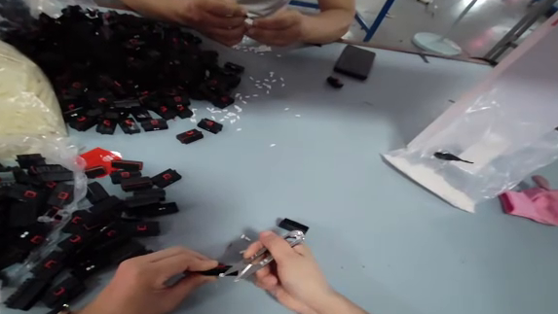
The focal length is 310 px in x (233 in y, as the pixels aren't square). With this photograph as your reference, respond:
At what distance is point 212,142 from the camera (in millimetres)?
495

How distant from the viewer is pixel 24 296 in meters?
0.255

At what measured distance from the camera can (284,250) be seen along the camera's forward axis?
29.7 cm

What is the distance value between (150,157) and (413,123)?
21.01 inches

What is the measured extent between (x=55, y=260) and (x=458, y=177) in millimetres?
590

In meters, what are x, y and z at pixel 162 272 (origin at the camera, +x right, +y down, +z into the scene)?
(-0.100, 0.130, 0.240)

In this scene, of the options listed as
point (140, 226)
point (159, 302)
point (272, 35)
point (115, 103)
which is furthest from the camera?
point (272, 35)

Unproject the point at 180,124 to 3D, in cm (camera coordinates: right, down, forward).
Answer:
(-15.8, -6.5, 51.1)

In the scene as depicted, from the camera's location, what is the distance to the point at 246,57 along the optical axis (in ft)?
2.358

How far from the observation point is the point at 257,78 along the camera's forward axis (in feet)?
2.187

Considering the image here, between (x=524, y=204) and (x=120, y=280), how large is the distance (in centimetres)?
64.6

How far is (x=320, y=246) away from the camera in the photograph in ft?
1.277

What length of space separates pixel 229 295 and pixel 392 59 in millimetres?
848

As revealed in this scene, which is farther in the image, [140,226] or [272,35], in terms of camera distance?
[272,35]

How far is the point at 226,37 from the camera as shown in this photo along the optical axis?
2.208 feet

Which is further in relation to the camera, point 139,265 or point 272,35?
point 272,35

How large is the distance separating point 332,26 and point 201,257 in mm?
767

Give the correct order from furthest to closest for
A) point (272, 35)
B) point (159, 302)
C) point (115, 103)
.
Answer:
1. point (272, 35)
2. point (115, 103)
3. point (159, 302)

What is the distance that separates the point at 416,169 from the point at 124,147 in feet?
1.550

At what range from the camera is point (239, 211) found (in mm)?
406

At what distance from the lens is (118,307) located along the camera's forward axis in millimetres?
222

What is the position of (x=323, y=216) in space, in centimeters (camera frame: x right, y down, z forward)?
(6.3, 11.5, 43.1)

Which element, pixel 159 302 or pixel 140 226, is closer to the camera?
pixel 159 302
